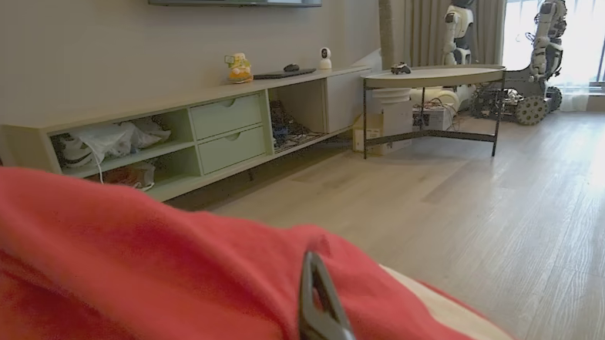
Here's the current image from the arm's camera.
Prompt: Estimate depth: the surface at <445, 14>.
Response: roughly 3.4 meters

Prompt: How far back from the lens is the low cabinet located at <199, 134>?
Response: roughly 1.7 meters

Prompt: Range to the surface at <304, 2>?
Response: roughly 2.5 meters

Prompt: Let me know the depth of the surface at <116, 69>.
Response: roughly 1.7 meters

Prompt: How far is the low cabinet located at <199, 134> located from the surface at <599, 167>?
Response: roughly 1.9 meters

